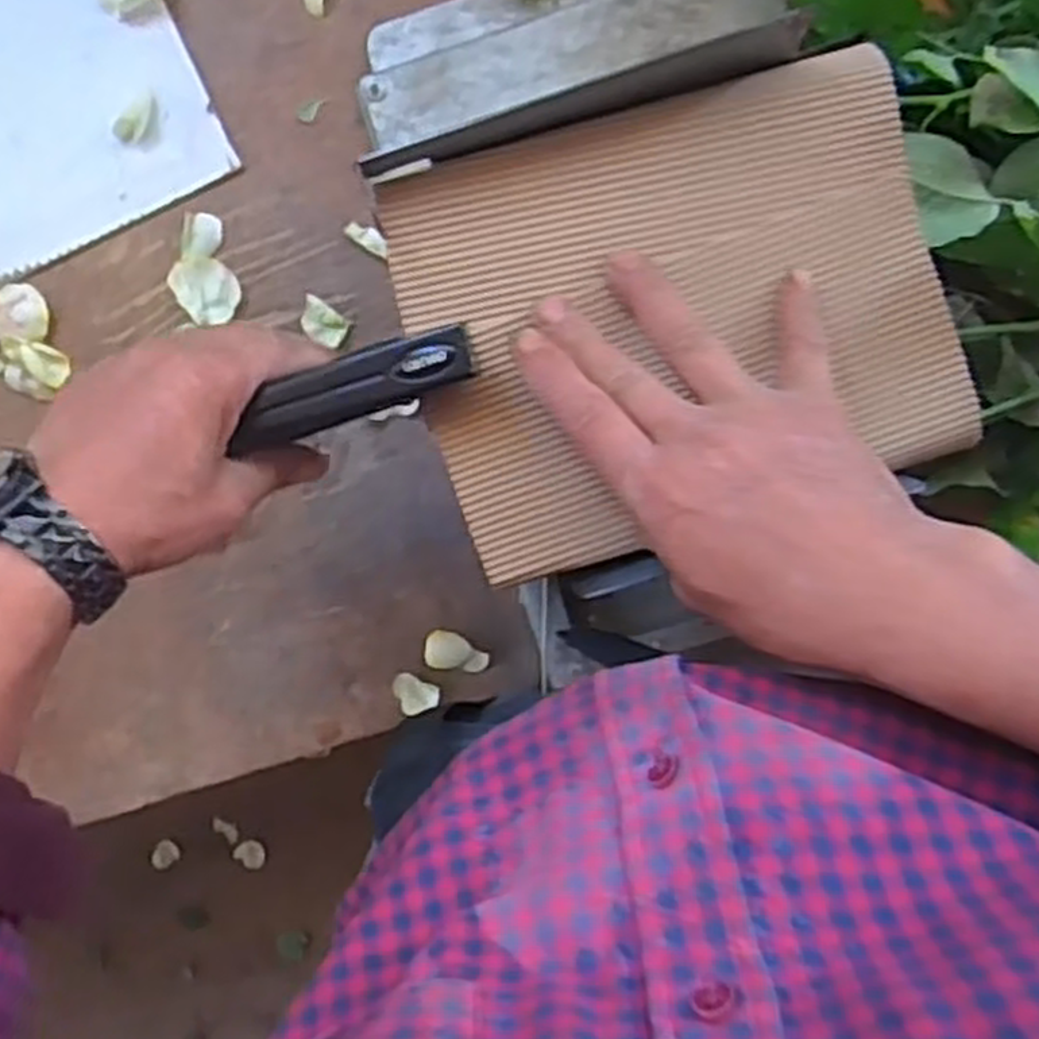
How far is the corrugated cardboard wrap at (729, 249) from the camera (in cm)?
41.7
